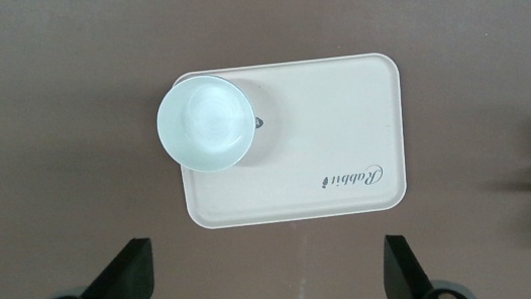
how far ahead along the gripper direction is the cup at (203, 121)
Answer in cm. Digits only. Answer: 35.2
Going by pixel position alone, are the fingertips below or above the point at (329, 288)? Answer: Above
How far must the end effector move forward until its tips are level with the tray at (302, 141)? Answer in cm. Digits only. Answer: 37.1
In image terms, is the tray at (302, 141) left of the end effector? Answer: No
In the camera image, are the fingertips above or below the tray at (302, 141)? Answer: Below
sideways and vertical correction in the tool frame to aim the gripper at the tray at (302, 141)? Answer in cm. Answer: right: 2.0 / down: 3.3
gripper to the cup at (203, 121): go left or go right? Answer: left
